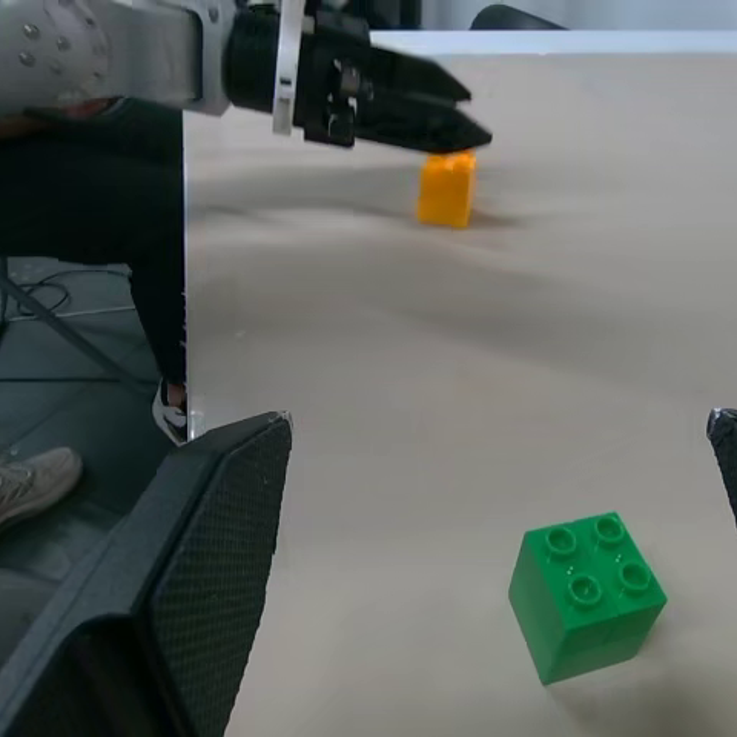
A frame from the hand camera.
**Edge to edge, how wide is the yellow-orange cube seen at column 444, row 186? Measure in m.**
0.032 metres.

**How far off is the yellow-orange cube seen at column 444, row 186 from whoever took this picture? Measure in m.**
0.360 metres.

**How far is the green cube seen at column 588, row 594 away from the yellow-orange cube seen at column 444, row 186? Measure in m.**
0.261 metres.

